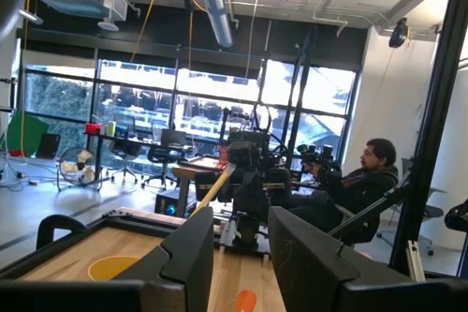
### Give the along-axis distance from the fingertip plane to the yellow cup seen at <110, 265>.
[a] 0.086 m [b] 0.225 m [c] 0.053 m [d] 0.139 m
[b] 0.225 m

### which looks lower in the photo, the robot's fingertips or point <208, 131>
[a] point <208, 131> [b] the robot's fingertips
[b] the robot's fingertips

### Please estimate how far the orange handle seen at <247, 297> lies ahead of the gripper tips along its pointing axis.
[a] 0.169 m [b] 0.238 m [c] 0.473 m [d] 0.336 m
[a] 0.169 m

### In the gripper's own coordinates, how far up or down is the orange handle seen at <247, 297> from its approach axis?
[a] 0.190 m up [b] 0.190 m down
[b] 0.190 m down

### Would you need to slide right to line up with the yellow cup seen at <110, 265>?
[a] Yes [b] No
[b] No

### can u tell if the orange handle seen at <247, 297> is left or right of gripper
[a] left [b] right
[b] right

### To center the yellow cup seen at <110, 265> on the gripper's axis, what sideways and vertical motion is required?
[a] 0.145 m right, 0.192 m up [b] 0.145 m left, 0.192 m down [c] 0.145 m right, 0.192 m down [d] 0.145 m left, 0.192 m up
[b] 0.145 m left, 0.192 m down

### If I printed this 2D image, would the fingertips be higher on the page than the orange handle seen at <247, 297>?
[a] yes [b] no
[a] yes

